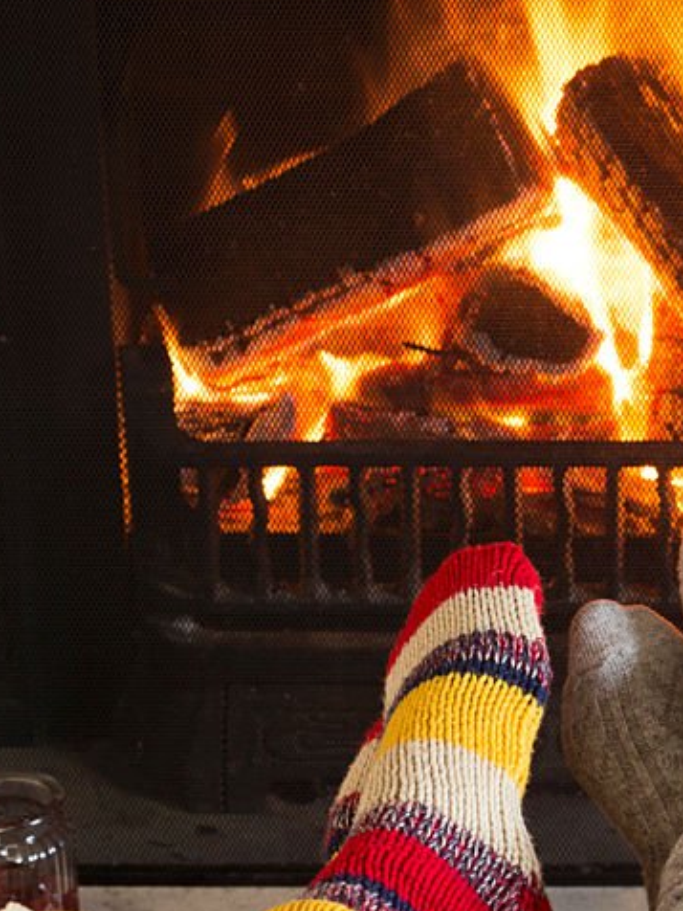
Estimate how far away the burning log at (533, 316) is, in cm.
146.4
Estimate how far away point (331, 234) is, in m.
1.43
